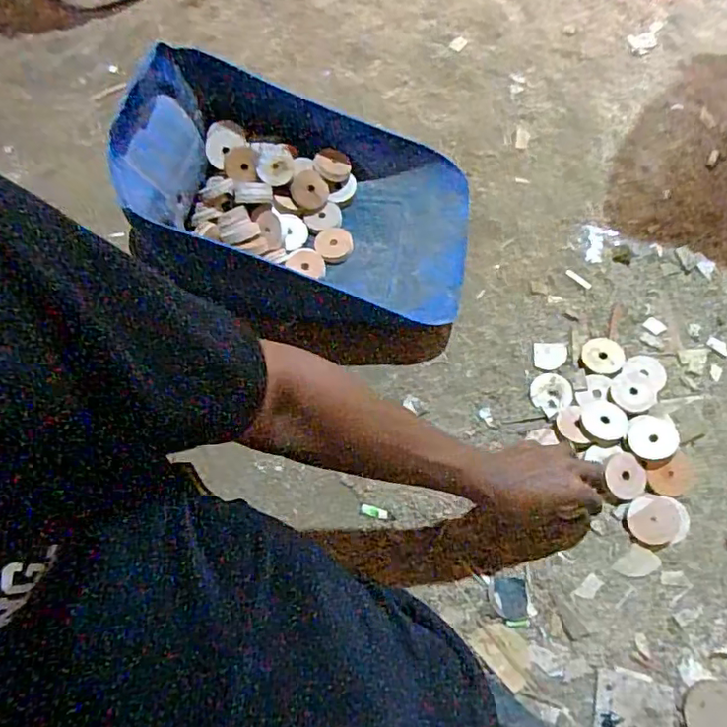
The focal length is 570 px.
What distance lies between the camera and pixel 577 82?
903 mm

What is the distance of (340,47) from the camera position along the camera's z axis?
964 millimetres

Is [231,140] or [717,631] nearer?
[717,631]

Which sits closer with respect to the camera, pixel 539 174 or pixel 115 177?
pixel 115 177

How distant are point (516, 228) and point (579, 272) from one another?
10.7 centimetres

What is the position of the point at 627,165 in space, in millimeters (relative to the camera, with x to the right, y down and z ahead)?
(390, -293, 831)

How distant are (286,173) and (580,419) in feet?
1.64

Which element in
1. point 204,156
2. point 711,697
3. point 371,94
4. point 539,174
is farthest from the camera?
point 371,94

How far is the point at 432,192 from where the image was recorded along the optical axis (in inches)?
31.89

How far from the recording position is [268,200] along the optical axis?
776 millimetres

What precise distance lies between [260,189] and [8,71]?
1.693 ft

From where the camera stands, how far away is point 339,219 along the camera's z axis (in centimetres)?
81.5

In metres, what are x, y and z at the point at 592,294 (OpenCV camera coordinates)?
(0.308, -0.094, 0.759)

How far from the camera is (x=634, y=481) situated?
62.7cm

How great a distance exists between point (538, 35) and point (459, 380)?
636 millimetres

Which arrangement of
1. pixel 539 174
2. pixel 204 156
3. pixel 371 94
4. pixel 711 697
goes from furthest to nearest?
pixel 371 94, pixel 539 174, pixel 204 156, pixel 711 697

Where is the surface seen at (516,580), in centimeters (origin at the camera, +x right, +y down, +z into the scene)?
(16.6, 23.5, 61.6)

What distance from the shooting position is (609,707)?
1.827ft

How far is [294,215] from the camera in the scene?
79.2 centimetres

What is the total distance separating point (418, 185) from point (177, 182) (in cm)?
32.5

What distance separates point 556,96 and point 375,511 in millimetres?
696

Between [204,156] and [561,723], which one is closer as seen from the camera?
[561,723]

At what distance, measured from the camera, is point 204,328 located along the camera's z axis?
34.8 cm
